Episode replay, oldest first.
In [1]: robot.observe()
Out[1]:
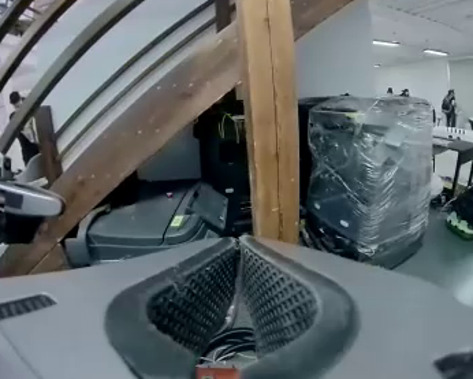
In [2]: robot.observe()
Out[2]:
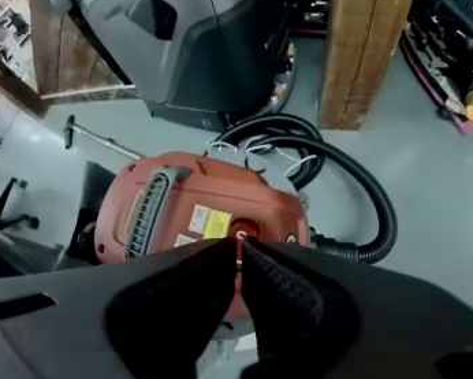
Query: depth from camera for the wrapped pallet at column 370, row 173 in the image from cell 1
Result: The wrapped pallet at column 370, row 173 in the image from cell 1 lies at roughly 0.9 m from the camera.
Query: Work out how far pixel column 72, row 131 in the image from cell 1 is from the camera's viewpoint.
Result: Judging by eye, pixel column 72, row 131 in the image from cell 1 is 2.0 m from the camera.
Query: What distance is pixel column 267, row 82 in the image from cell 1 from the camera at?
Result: The distance between the lens and pixel column 267, row 82 in the image from cell 1 is 0.6 m.
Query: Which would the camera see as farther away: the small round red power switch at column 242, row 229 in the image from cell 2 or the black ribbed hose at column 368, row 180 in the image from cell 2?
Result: Between the small round red power switch at column 242, row 229 in the image from cell 2 and the black ribbed hose at column 368, row 180 in the image from cell 2, the object deeper in the scene is the black ribbed hose.
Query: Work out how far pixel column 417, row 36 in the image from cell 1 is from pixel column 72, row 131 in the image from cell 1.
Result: The estimated distance from pixel column 72, row 131 in the image from cell 1 to pixel column 417, row 36 in the image from cell 1 is 6.4 m.
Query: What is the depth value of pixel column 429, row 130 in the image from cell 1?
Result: The scene depth at pixel column 429, row 130 in the image from cell 1 is 0.9 m.
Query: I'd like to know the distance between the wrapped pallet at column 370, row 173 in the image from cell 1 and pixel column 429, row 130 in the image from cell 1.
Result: The Euclidean distance from the wrapped pallet at column 370, row 173 in the image from cell 1 to pixel column 429, row 130 in the image from cell 1 measures 0.5 m.
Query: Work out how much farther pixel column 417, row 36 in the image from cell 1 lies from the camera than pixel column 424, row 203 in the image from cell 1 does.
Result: The distance from the camera to pixel column 417, row 36 in the image from cell 1 exceeds that to pixel column 424, row 203 in the image from cell 1 by 1.6 m.
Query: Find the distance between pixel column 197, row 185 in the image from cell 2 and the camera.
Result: Pixel column 197, row 185 in the image from cell 2 appears at a camera distance of 0.3 m.
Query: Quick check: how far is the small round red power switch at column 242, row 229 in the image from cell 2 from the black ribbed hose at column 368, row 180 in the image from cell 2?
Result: The vector from the small round red power switch at column 242, row 229 in the image from cell 2 to the black ribbed hose at column 368, row 180 in the image from cell 2 has a length of 0.4 m.
